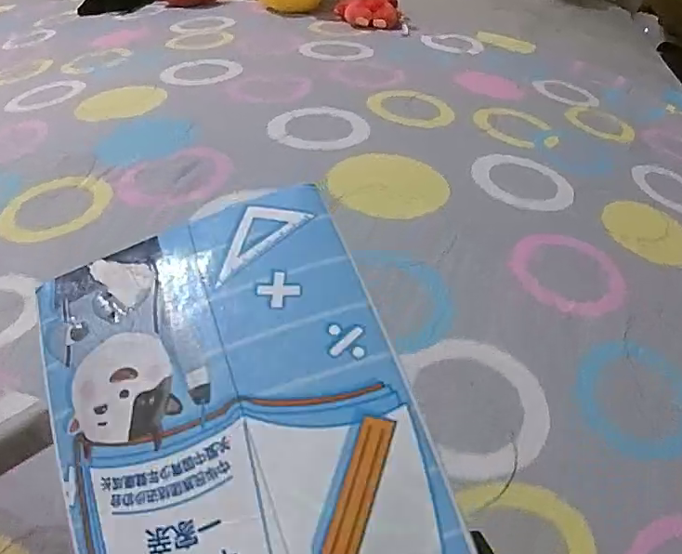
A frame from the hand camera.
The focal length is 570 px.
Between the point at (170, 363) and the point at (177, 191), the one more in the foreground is the point at (170, 363).
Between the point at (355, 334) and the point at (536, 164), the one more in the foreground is the point at (355, 334).
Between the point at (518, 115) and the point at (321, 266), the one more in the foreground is the point at (321, 266).
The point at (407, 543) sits 81 mm from the camera.
